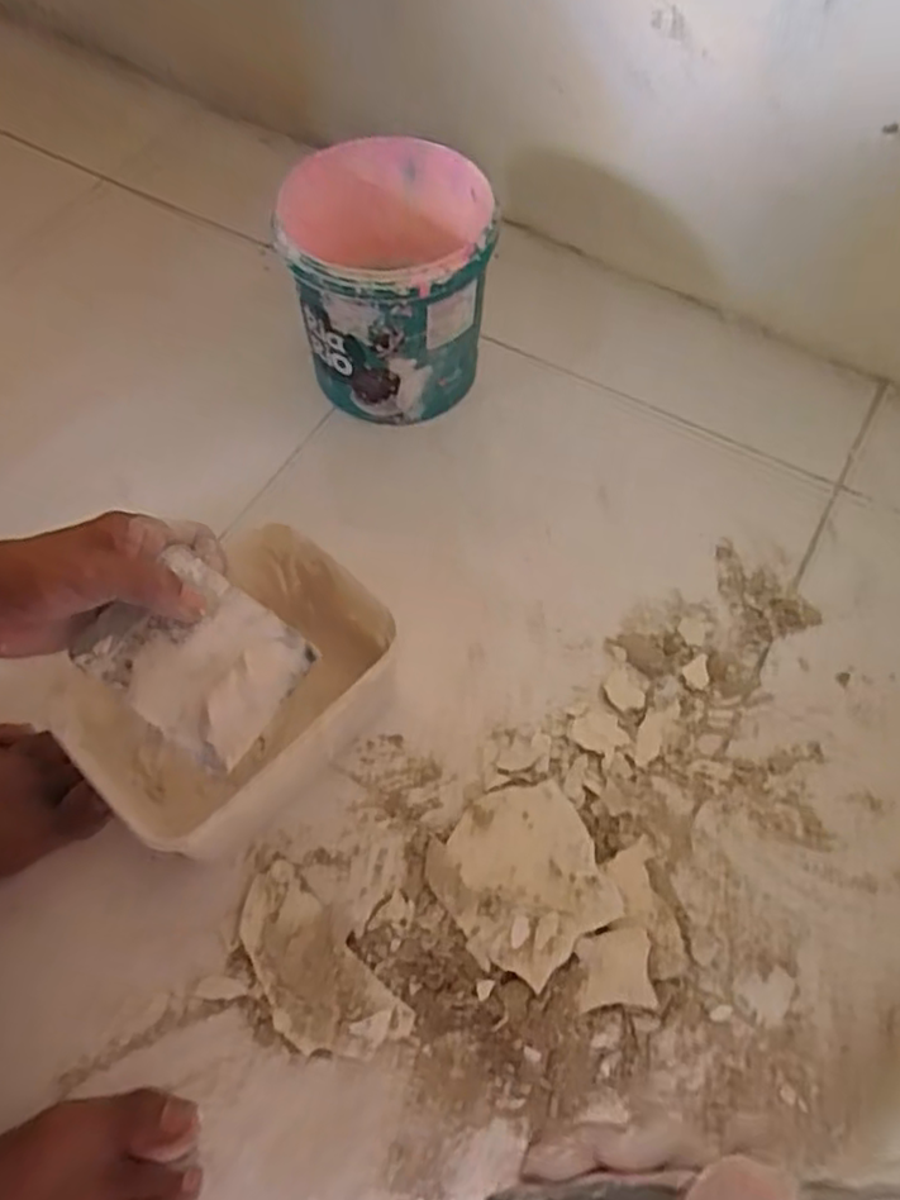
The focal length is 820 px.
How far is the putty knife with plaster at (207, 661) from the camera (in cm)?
42.3
